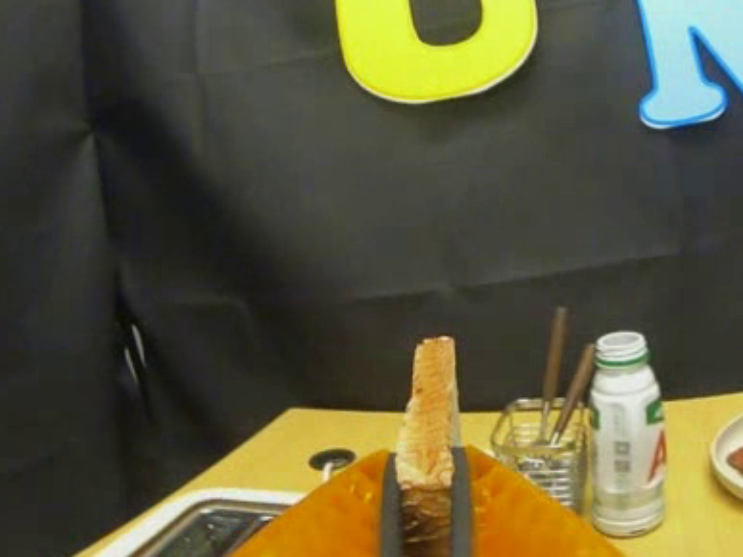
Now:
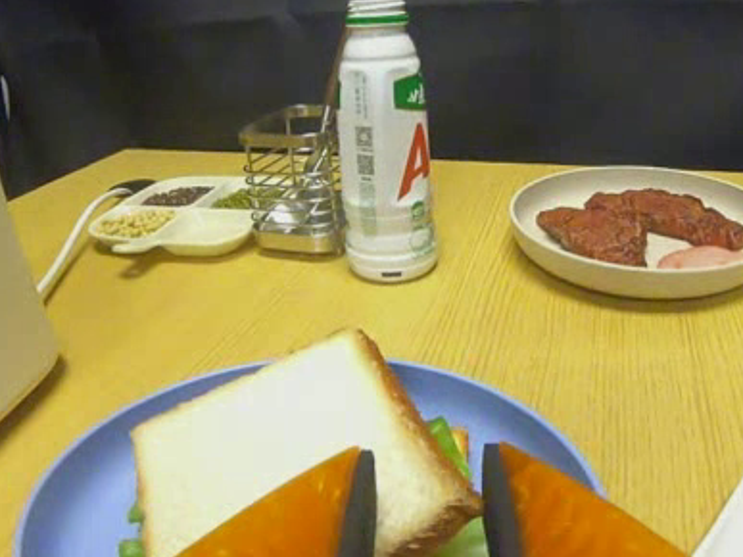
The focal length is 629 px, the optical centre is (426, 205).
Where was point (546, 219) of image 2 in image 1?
[738, 461]
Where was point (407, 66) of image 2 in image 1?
[652, 393]
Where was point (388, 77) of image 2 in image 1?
[640, 405]
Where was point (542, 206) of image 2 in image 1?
[729, 449]
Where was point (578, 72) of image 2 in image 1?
[720, 305]
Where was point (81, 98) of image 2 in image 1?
[234, 360]
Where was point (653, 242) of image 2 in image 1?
out of view
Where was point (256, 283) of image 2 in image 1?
out of view
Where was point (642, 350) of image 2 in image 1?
out of view
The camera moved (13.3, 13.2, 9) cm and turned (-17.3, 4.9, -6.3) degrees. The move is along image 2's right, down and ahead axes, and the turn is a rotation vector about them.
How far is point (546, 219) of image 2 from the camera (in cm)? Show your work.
Match in image 1: (738, 461)
Lens distortion: too large to triangulate
Depth by eye ~ 48.6 cm
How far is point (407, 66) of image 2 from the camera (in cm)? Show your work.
Match in image 1: (652, 393)
Lens distortion: too large to triangulate
Depth by eye ~ 38.8 cm
